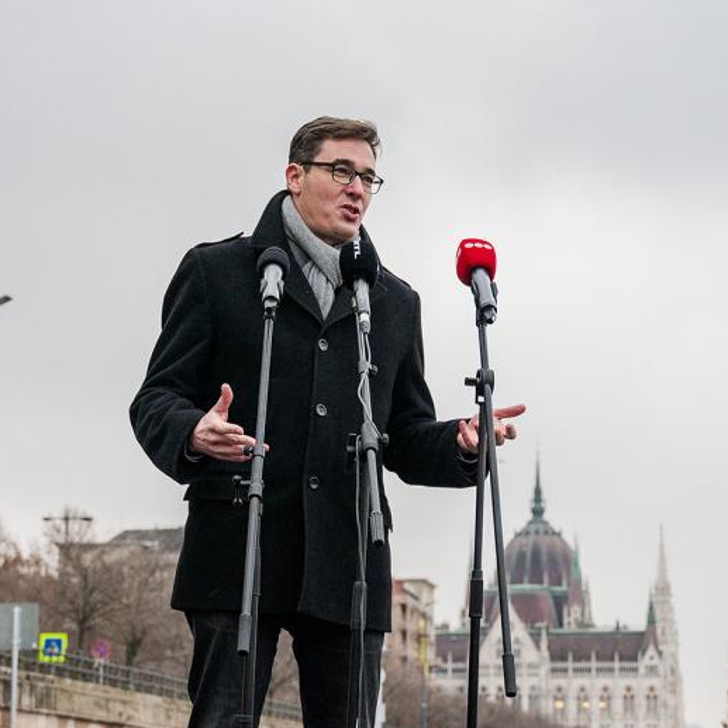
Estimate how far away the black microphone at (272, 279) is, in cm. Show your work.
Edge pixels: (273, 246), (273, 309)
True span parallel to the image plane ~ 15.4 cm
Apparent span = 309 - 246 = 63 px
Focal length ~ 1600 px
Distance from the camera = focal length * true span / apparent span = 1600 * 15.4 / 63 = 391.1 cm
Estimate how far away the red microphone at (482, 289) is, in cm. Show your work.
Edge pixels: (477, 238), (479, 323)
True span parallel to the image plane ~ 22.8 cm
Apparent span = sqrt((479 - 477)**2 + (323 - 238)**2) = 85 px
Distance from the camera = focal length * true span / apparent span = 1600 * 22.8 / 85 = 429.2 cm
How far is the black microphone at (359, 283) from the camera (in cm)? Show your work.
Edge pixels: (362, 233), (361, 331)
True span parallel to the image plane ~ 25.1 cm
Apparent span = sqrt((362 - 361)**2 + (331 - 233)**2) = 98 px
Distance from the camera = focal length * true span / apparent span = 1600 * 25.1 / 98 = 409.8 cm
